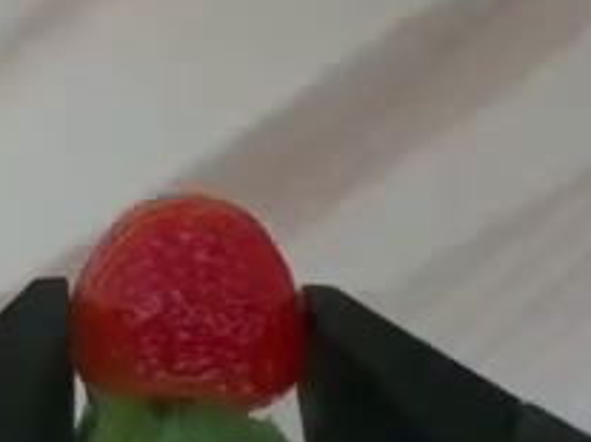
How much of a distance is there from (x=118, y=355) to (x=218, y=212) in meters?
0.020

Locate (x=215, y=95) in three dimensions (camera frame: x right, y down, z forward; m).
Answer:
(-0.017, -0.026, 0.189)

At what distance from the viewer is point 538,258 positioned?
0.203m

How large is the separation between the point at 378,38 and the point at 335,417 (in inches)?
4.16

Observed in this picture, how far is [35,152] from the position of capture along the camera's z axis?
193 mm

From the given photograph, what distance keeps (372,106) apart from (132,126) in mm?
49

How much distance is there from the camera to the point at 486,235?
0.660ft

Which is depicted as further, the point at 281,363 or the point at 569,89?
the point at 569,89

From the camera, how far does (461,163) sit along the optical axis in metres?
0.195

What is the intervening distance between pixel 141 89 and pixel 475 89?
6.6 cm

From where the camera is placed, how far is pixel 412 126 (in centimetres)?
19.2

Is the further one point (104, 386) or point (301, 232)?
point (301, 232)

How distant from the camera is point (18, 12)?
7.12 inches

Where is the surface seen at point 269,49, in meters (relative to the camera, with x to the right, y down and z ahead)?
(-0.006, -0.034, 0.185)

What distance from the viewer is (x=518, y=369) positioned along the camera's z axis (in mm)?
214

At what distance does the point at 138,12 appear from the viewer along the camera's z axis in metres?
0.181
